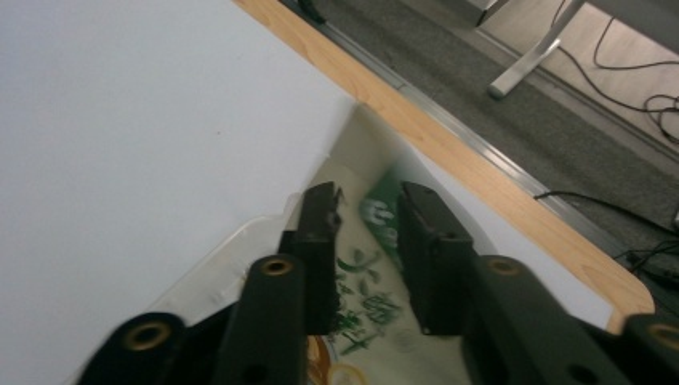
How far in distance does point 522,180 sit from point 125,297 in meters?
1.163

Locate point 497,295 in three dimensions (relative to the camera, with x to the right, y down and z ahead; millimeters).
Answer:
(28, 18, 61)

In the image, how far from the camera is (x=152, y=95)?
1.092 ft

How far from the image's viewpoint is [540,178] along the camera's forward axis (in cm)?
114.1

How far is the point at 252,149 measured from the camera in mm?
321

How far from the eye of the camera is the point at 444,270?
0.075m

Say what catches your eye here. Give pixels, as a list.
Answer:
- pouch (369,278)

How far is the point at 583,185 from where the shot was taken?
115.4cm

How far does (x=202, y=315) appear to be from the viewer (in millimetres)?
252

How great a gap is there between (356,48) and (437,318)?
1373 mm

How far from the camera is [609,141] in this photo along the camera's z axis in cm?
126.4

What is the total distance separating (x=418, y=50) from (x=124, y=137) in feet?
4.184

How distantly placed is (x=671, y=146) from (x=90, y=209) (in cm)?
177.6

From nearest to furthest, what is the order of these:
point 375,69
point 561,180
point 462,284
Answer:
point 462,284
point 561,180
point 375,69

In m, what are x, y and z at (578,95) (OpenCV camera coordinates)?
(0.943, -0.379, 1.357)

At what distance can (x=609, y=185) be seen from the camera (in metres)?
1.169

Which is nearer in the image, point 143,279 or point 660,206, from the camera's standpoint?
point 143,279

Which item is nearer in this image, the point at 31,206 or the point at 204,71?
the point at 31,206
